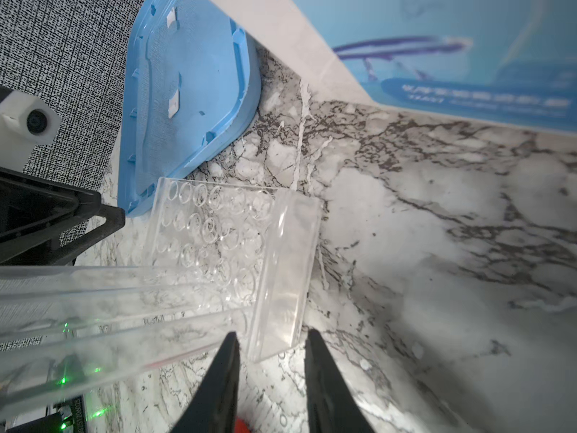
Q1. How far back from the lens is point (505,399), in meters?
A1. Roughly 0.089 m.

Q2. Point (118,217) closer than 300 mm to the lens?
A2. yes

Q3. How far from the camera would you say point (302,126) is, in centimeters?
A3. Looks like 15.6 cm.

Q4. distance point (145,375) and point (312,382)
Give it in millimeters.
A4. 224 mm

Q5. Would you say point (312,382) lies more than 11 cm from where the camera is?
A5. no

